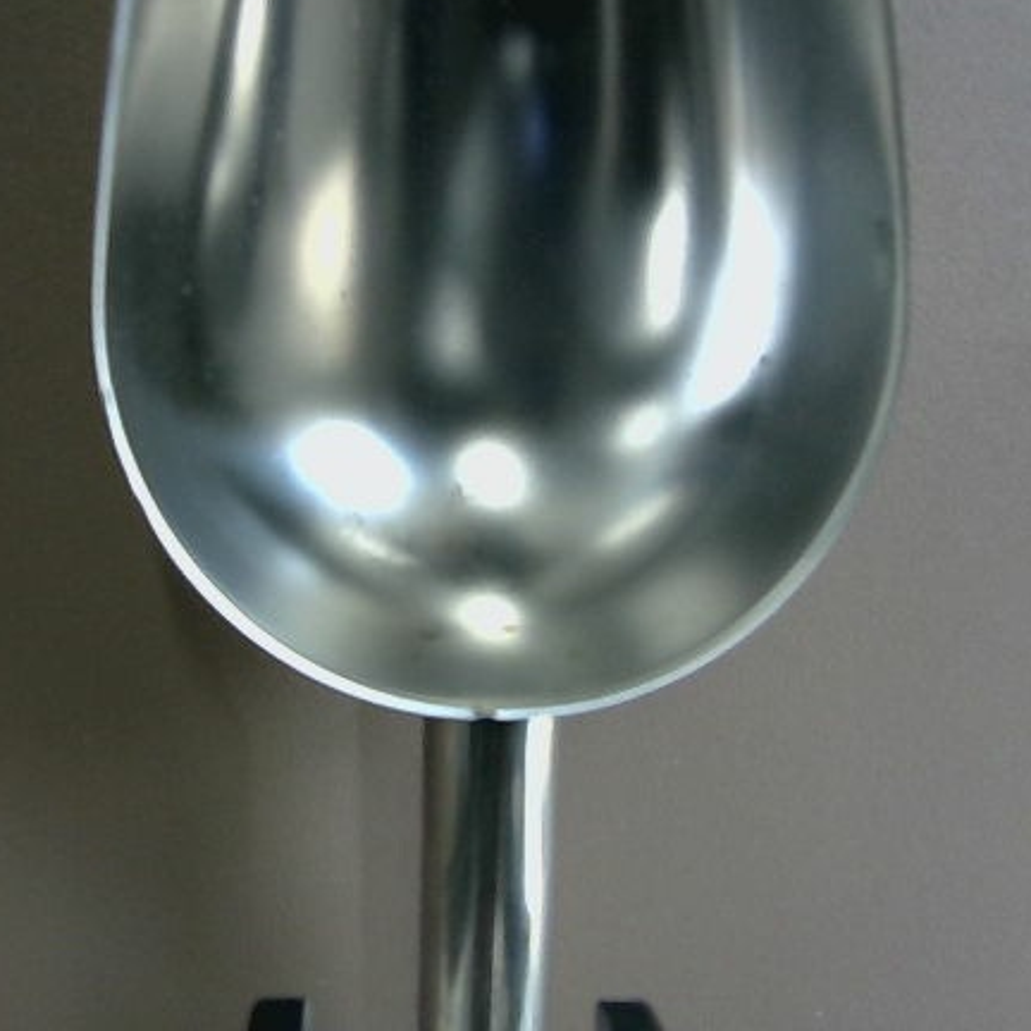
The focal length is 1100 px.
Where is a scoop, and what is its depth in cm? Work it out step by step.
Position in the image: (499, 280)
Edge pixels: (122, 458), (867, 458)
Apparent size = 867 - 122 = 745 px
Actual size: about 10.8 cm
Depth = focal length * actual size / apparent size = 1100 * 10.8 / 745 = 15.9 cm
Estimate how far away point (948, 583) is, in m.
0.191
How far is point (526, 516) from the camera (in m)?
0.151
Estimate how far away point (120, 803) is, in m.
0.186
